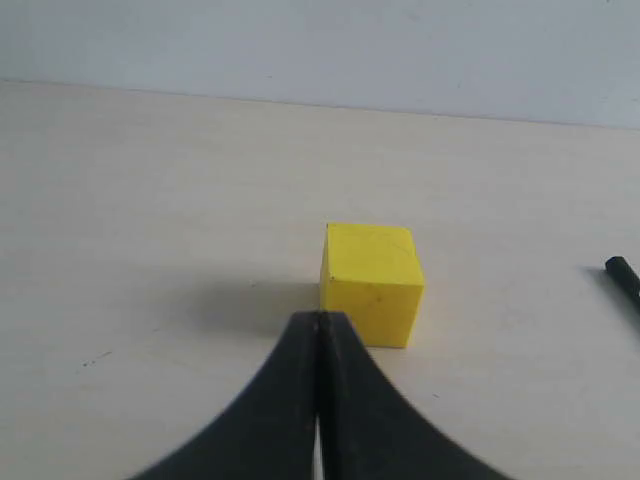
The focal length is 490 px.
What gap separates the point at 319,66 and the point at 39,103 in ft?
1.14

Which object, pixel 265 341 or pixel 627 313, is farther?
pixel 627 313

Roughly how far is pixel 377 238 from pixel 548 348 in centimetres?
14.3

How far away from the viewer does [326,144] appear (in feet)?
1.90

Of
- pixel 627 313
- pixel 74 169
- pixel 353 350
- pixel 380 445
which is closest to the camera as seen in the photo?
pixel 380 445

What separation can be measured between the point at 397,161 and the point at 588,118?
1.023ft

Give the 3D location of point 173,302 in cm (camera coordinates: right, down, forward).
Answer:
(-10.5, 6.1, 35.9)

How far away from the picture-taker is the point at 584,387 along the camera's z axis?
0.32m

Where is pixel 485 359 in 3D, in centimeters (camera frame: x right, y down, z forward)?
(11.4, 9.6, 33.7)

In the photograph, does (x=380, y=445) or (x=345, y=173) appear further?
(x=345, y=173)

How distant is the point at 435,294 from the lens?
1.263 ft

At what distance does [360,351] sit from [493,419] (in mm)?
246

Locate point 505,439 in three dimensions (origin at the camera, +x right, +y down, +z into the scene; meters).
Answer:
(0.109, 0.129, 0.290)

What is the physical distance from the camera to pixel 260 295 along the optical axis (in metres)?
0.37

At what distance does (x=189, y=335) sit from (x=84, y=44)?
1.485 ft

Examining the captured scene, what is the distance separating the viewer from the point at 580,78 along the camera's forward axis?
2.109ft

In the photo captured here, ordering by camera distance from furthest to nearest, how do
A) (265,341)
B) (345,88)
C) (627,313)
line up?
(345,88), (627,313), (265,341)

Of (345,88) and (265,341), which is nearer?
(265,341)

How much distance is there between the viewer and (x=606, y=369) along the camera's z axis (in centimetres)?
33.6

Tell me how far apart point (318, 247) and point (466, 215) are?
0.518 ft

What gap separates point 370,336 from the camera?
33.3cm

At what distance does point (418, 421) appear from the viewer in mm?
73

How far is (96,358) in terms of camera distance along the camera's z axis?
0.32 m
